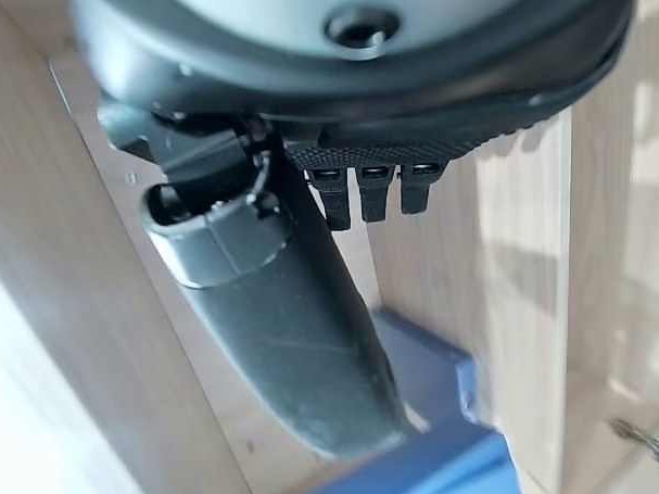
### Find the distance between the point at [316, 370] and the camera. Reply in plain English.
Close to 8.2 centimeters.

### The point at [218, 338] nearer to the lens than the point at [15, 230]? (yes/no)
yes

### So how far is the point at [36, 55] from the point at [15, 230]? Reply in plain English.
roughly 25.9 centimeters

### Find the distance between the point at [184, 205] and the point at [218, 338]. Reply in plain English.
I get 3.2 centimeters.

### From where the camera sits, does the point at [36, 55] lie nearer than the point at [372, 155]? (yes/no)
no

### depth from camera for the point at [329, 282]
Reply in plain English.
Approximately 7.4 centimeters.

